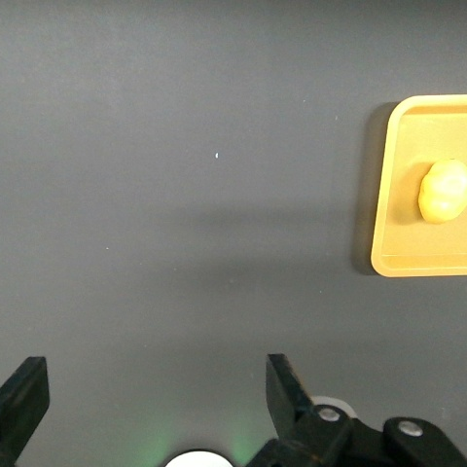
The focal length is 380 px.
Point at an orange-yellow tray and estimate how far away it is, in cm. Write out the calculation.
Pixel: (430, 128)
Edges: (431, 96), (431, 274)
Apparent span = 274 - 96 = 178 px
Physical span: about 26.6 cm
Distance = focal length * physical span / apparent span = 380 * 26.6 / 178 = 56.8 cm
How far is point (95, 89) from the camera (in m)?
0.52
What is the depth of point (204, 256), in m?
0.60
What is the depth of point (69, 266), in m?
0.60
